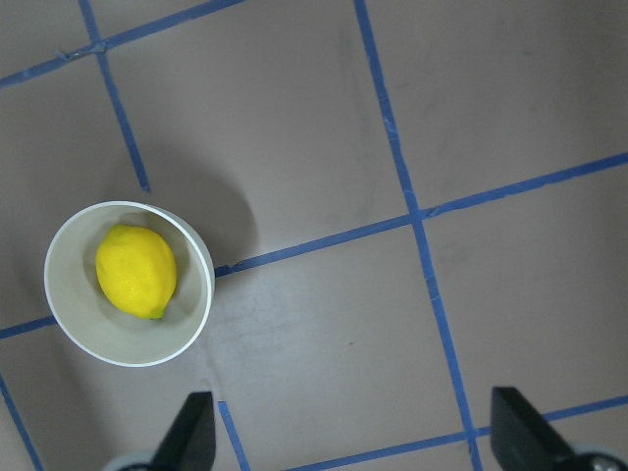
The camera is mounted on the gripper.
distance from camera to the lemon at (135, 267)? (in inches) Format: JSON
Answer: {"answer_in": 15.9}
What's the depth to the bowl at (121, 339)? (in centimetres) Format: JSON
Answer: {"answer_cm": 43.3}
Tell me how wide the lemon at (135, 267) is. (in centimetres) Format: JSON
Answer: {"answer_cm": 7.2}
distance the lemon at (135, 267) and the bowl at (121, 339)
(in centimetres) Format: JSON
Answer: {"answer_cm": 8.1}
